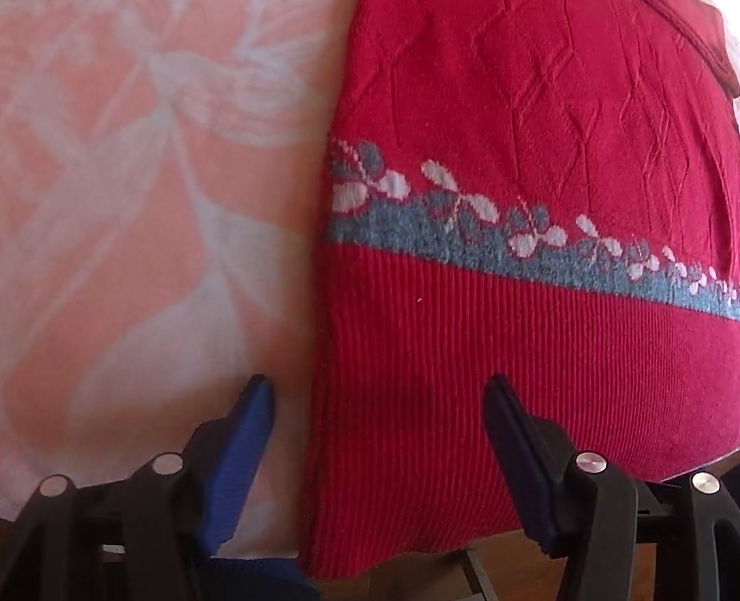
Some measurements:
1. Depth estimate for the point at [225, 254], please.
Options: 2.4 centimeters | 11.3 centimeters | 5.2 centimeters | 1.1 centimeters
11.3 centimeters
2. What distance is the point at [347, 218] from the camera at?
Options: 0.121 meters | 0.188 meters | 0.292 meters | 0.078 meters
0.121 meters
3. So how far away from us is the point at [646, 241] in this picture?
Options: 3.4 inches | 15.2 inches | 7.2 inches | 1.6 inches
7.2 inches
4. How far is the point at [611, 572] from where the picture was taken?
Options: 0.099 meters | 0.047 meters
0.047 meters
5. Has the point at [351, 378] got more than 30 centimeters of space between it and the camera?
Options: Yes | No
No
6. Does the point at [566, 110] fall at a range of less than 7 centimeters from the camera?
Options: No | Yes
No
